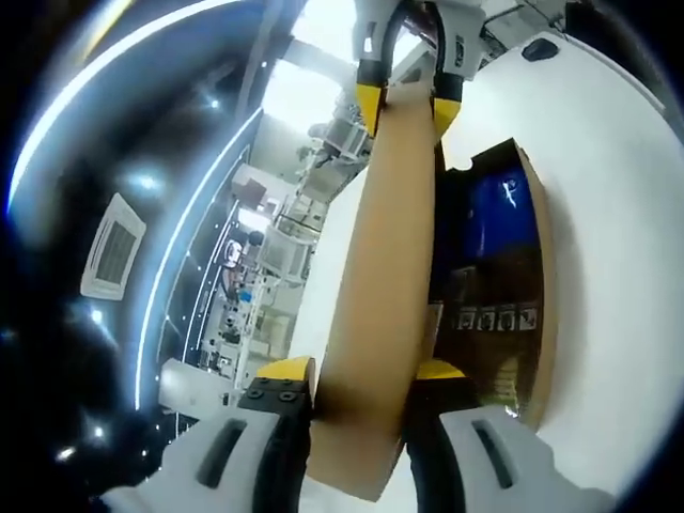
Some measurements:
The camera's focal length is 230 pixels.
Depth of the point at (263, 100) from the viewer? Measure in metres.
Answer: 3.85 metres or so.
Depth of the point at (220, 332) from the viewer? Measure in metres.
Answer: 4.61 metres or so.
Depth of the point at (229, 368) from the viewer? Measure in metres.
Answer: 4.24 metres or so.
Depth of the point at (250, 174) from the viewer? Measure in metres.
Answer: 4.94 metres or so.
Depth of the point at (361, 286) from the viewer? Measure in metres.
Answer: 0.10 metres or so.
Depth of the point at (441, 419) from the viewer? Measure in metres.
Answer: 0.05 metres or so.
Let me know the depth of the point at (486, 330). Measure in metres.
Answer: I'd say 0.17 metres.
